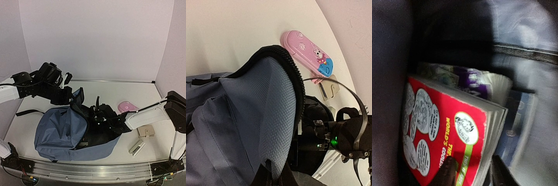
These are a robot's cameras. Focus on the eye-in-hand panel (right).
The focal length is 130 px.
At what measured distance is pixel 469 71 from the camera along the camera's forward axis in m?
0.108

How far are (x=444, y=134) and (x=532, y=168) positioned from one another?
0.305 ft

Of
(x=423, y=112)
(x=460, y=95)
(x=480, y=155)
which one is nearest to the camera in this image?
(x=480, y=155)

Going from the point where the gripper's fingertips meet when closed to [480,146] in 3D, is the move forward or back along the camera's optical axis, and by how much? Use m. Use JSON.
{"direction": "back", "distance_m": 0.018}

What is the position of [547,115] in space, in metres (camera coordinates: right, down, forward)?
(0.073, 0.020, 0.102)

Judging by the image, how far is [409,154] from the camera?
13.5cm

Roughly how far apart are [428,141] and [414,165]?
0.047 m

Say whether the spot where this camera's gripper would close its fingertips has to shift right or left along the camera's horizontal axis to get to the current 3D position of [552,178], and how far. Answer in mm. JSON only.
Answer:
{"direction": "right", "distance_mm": 72}

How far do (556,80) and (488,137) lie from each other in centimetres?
8.0

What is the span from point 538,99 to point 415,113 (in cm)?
12.1

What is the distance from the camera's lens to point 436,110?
0.343 feet

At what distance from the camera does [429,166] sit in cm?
10.6

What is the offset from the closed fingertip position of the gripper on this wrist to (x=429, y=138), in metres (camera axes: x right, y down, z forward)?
(-0.040, -0.013, 0.015)

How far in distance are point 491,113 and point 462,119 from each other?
0.021 m

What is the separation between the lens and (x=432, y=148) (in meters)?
0.104

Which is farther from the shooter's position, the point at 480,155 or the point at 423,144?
the point at 423,144

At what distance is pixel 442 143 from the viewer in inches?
3.82

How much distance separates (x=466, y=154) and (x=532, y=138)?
0.226 feet

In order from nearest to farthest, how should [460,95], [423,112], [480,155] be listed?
1. [480,155]
2. [460,95]
3. [423,112]

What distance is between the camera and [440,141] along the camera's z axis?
3.88 inches

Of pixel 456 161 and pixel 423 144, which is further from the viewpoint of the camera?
pixel 423 144

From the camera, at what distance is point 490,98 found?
3.79 inches

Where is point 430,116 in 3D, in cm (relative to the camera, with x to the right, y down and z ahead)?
(-3.0, 2.0, 11.1)

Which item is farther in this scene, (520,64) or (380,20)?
(520,64)

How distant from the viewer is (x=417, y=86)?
12.9 cm

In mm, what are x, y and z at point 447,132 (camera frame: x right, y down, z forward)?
(-13, 29, 94)

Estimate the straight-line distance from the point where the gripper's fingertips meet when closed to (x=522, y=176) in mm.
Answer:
64
